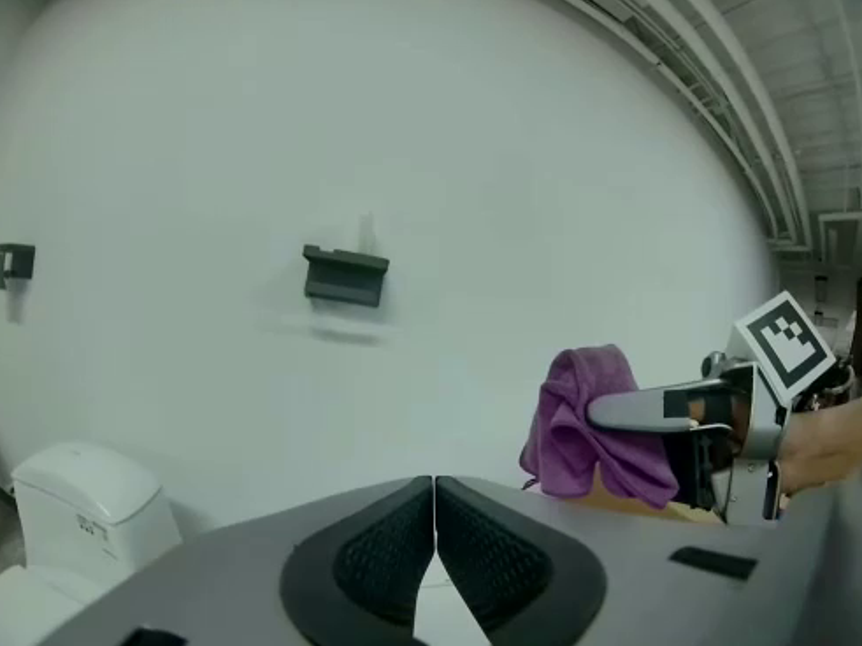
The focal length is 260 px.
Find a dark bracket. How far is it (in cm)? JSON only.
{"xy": [343, 274], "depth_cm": 49.5}
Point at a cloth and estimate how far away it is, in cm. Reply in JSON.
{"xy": [580, 425], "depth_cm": 18.5}
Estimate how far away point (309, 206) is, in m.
0.49
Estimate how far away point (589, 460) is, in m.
0.19
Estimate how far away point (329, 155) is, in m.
0.48
